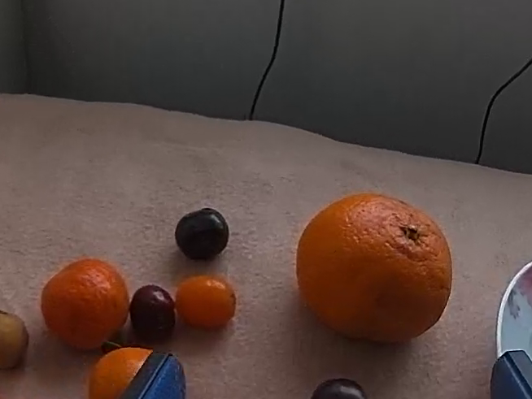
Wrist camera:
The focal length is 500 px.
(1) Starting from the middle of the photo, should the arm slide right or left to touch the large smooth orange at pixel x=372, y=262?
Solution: right
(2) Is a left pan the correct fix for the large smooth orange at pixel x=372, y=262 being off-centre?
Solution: no
